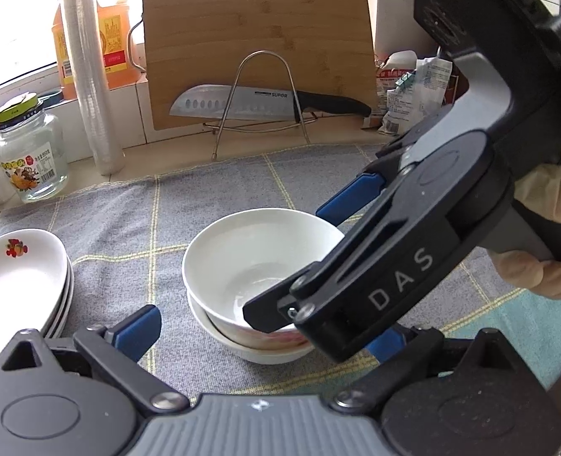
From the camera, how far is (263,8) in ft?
1.22

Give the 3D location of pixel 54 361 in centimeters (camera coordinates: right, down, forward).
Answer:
(-6.3, 3.8, 6.5)

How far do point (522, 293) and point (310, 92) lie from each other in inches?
15.31

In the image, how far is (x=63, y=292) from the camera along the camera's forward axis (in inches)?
7.95

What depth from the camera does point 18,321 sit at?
0.669ft

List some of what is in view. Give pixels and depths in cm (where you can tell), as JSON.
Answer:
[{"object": "glass jar", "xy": [28, 158]}, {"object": "bamboo board", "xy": [258, 37], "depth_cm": 38.7}, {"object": "wire rack", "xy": [231, 95]}, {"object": "white bowl", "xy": [250, 258], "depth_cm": 22.3}]

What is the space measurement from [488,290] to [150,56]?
493mm

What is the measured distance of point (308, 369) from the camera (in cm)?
21.0

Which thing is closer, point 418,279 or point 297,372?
point 418,279

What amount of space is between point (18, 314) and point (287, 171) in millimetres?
360

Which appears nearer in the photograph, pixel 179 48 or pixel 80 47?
pixel 80 47

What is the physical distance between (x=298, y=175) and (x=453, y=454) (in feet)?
1.26

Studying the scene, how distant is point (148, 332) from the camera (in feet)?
0.38

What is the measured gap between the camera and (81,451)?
0.118ft

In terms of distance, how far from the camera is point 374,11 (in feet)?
1.55

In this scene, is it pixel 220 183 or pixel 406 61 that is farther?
pixel 406 61

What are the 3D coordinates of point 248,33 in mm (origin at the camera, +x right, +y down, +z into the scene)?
(-41, -275, 381)

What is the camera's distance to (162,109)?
0.39m
